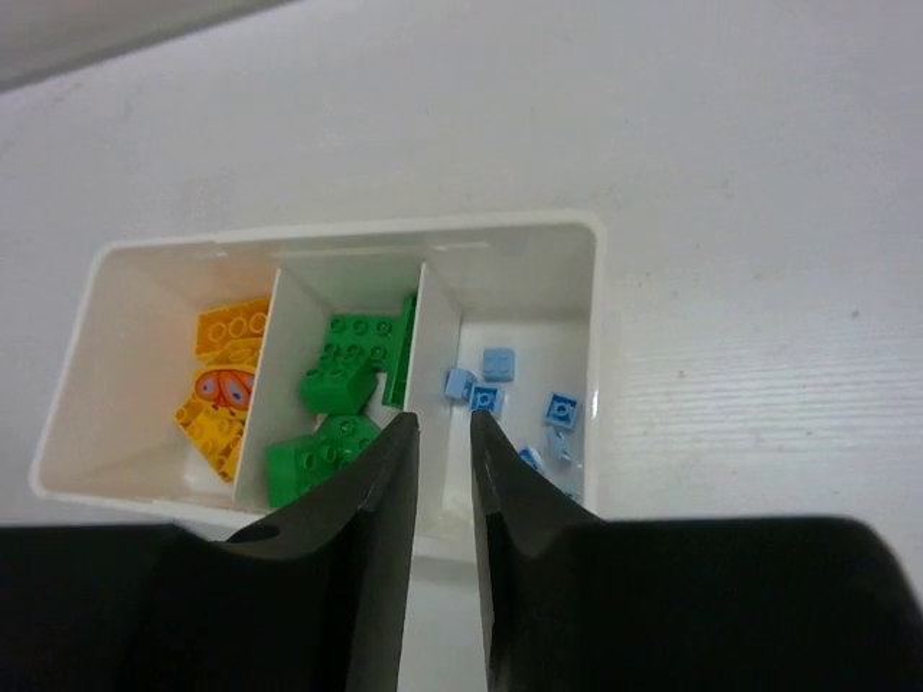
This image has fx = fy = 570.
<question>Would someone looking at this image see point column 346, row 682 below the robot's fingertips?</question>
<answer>yes</answer>
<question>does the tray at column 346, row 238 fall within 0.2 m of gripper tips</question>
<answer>yes</answer>
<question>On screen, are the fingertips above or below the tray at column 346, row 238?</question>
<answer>below</answer>
